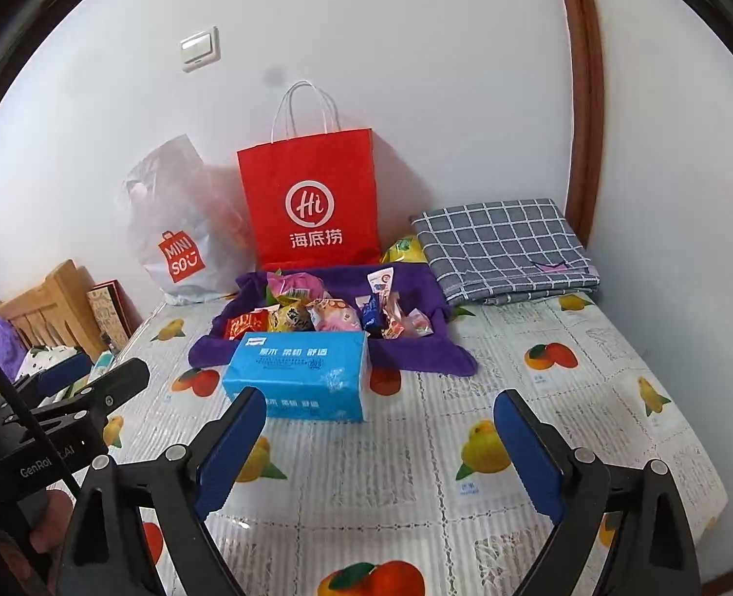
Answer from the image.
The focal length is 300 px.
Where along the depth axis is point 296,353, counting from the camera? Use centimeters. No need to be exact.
31
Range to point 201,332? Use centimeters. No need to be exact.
46
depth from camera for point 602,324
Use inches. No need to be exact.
15
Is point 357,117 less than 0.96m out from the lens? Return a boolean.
true
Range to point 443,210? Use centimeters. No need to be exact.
57
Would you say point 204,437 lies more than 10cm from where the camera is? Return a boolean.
false
